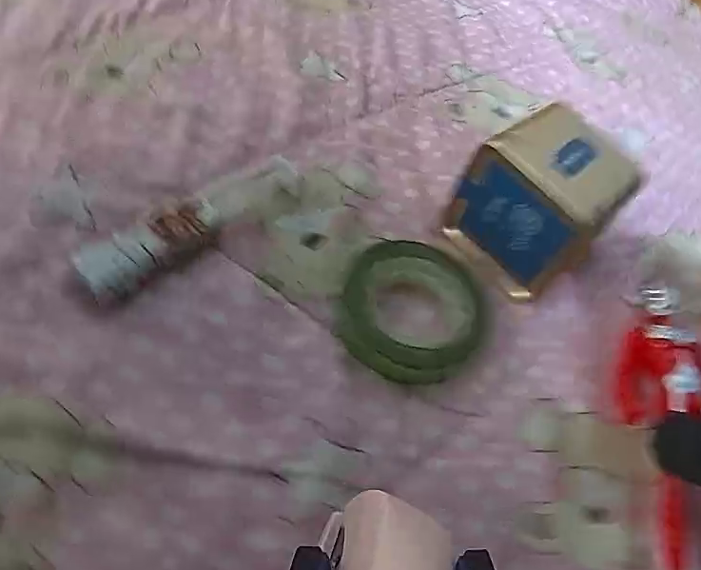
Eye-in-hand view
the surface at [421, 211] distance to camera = 216 mm
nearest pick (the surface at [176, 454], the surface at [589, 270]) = The surface at [176, 454]
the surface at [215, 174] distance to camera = 206 mm
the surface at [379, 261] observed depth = 192 mm
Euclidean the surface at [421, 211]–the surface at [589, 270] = 71 mm
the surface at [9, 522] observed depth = 123 mm
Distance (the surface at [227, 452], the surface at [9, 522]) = 63 mm
